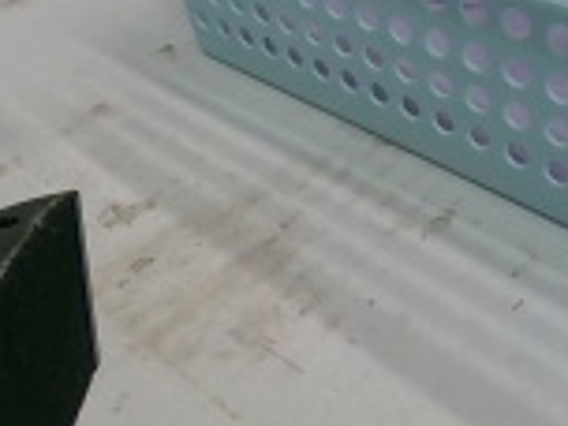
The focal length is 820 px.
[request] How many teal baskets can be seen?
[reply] Just one
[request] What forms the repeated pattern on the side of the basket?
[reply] Holes
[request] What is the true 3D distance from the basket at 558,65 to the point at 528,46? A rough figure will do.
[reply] ~10 mm
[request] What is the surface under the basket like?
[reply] It is a whitish surface with brownish smudges and bits of dirt on it.
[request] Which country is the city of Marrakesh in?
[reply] Morocco
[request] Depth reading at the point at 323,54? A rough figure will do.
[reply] ~310 mm
